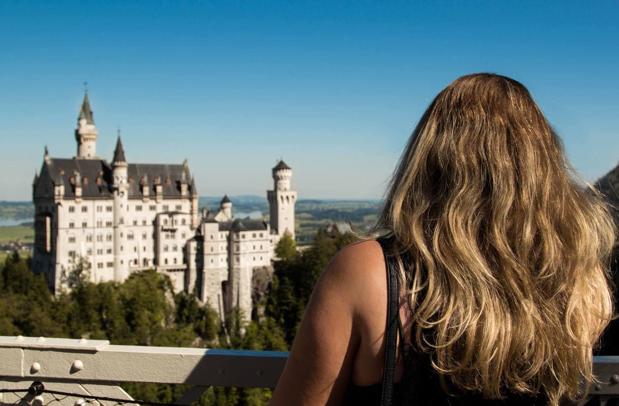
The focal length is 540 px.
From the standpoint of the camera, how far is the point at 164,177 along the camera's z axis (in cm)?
5631

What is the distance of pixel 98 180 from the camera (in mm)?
51844

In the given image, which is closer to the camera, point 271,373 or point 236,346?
point 271,373

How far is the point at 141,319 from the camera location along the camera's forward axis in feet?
149

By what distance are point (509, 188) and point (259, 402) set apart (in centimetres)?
3323

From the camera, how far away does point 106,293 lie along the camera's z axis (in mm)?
46031

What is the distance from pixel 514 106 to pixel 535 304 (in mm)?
820

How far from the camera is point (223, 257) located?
5306 centimetres

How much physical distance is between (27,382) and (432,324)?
9.13 ft

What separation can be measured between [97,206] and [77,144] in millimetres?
11696

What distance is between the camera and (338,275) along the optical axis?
2.04 m

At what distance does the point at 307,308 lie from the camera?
2059 millimetres

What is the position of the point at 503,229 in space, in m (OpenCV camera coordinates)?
(0.77, 0.10, 2.14)

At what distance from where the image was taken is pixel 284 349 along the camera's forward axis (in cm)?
4116

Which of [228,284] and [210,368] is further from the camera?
[228,284]

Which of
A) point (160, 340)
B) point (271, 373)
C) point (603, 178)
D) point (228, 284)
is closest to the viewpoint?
point (271, 373)

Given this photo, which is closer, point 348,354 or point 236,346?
point 348,354

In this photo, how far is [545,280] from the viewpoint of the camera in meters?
2.17

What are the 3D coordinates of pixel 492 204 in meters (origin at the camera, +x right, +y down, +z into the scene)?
(0.73, 0.01, 2.16)

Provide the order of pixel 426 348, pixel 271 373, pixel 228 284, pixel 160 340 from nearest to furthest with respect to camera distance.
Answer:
1. pixel 426 348
2. pixel 271 373
3. pixel 160 340
4. pixel 228 284

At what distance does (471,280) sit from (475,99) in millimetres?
763

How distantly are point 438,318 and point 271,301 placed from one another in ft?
168

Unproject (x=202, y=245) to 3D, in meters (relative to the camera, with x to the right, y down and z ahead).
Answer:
(-10.47, 4.14, 52.91)
